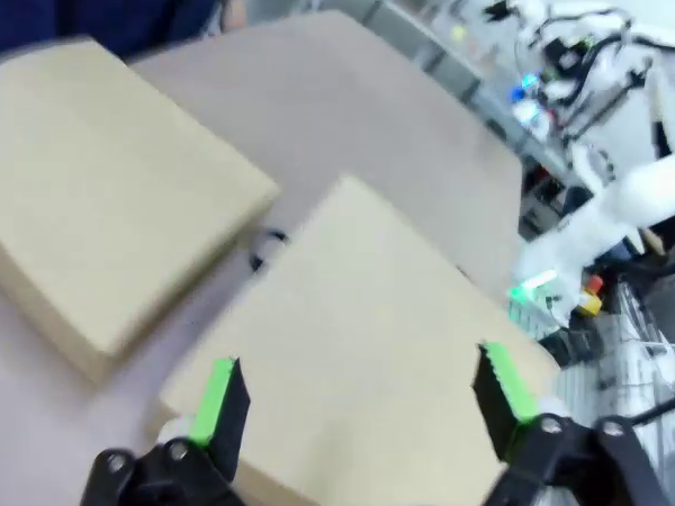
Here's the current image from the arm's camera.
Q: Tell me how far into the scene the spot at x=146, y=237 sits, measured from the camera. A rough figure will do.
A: The spot at x=146, y=237 sits 9 in from the camera.
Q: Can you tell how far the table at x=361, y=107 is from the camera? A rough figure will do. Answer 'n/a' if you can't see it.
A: The table at x=361, y=107 lies at roughly 25 in from the camera.
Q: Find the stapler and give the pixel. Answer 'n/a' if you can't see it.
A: n/a
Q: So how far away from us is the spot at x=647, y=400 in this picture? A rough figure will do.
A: Looking through the camera, the spot at x=647, y=400 is about 29 in away.
